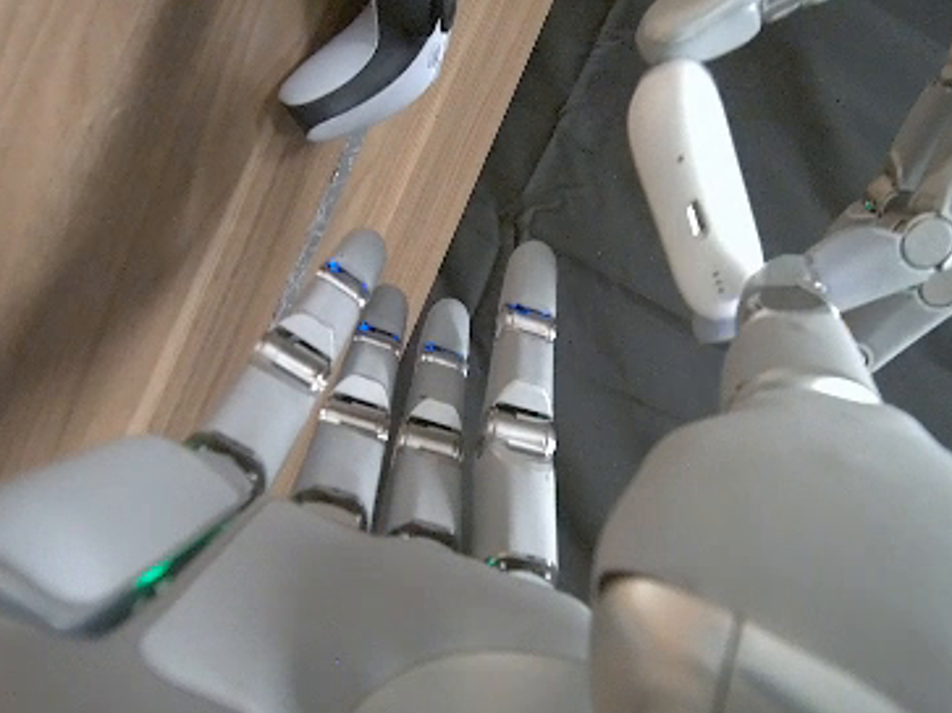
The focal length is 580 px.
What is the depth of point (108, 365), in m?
0.23
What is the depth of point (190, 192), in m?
0.23
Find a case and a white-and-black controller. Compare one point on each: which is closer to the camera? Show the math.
Case: at (691, 187), depth: about 13.3 cm
White-and-black controller: at (381, 24), depth: about 25.5 cm
Depths: 13.3 < 25.5
Answer: case
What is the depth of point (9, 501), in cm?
6.5
